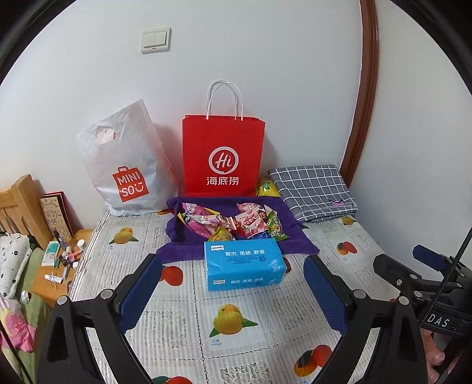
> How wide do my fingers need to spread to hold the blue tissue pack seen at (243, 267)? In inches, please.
3.9 inches
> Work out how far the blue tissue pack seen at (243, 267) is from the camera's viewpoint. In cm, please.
31.7 centimetres
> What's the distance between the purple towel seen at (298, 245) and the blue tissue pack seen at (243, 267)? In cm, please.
17.6 centimetres
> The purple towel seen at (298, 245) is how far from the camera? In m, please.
0.420 metres
